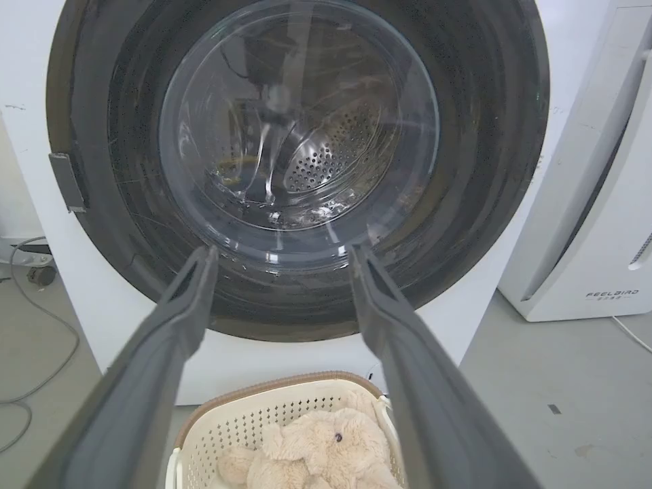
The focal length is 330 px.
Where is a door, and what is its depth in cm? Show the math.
Pixel: (468, 170)
Endpoints: (68, 171), (533, 171)
Apparent span = 533 - 68 = 465 px
True span ≈ 47.7 cm
Depth = focal length · true span / apparent span = 330 · 47.7 / 465 = 33.9 cm
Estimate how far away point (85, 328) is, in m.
0.48
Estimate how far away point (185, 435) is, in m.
0.43
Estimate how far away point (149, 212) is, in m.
0.38
